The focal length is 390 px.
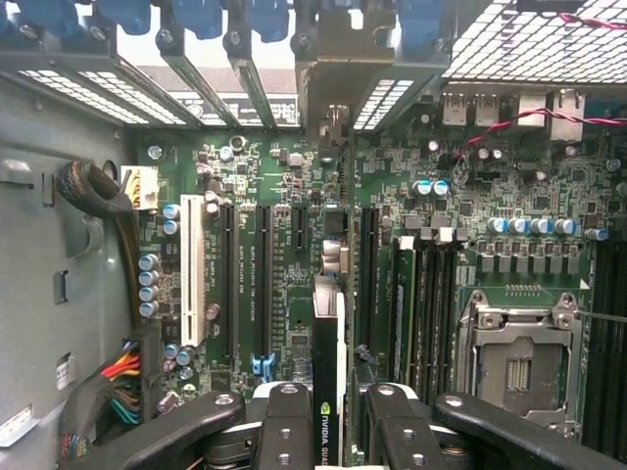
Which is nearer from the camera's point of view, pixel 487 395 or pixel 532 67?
pixel 532 67

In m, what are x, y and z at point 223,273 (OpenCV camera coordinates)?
(-0.052, 0.020, 0.227)

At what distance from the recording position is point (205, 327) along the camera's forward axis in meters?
0.230

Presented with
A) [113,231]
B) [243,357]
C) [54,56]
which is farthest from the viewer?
[243,357]

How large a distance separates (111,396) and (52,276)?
0.066 meters

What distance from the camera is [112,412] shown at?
0.194 m

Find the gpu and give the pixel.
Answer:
[328, 328]

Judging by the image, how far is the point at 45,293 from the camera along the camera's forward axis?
15.9 centimetres

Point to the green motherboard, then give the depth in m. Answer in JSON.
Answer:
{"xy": [256, 166], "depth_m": 0.226}

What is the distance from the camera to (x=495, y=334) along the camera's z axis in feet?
0.749

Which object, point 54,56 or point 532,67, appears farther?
point 532,67

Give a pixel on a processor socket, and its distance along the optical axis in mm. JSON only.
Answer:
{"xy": [519, 367], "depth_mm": 234}

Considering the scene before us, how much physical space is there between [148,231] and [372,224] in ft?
0.431

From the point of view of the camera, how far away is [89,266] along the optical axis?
19.1cm

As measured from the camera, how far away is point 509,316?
0.230 meters

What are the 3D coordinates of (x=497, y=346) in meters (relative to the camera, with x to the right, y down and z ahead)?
(0.112, 0.065, 0.232)

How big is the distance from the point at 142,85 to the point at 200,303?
123mm

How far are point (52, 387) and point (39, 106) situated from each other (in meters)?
0.117

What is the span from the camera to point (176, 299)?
0.755ft

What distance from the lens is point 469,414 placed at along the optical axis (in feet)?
0.302
